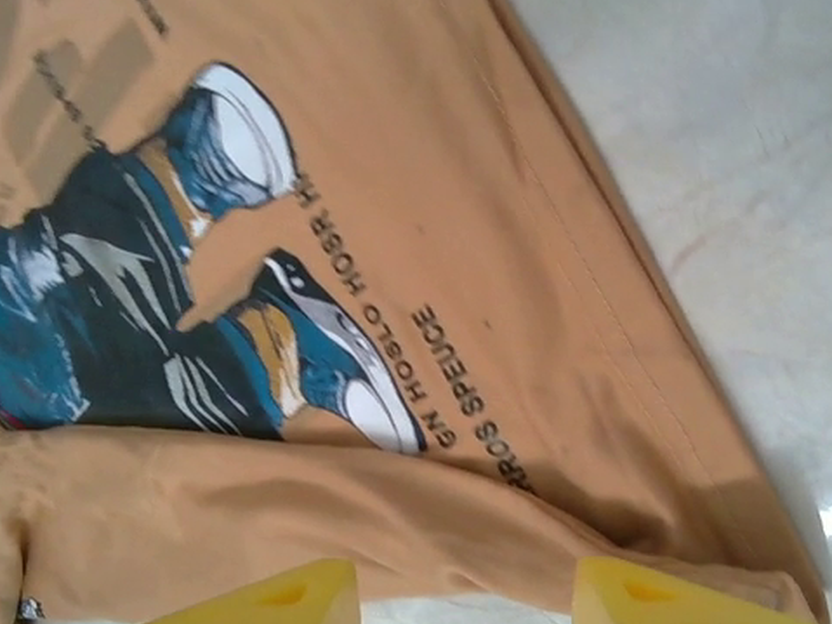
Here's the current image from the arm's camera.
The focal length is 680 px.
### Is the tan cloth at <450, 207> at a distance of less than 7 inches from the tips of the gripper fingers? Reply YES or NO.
YES

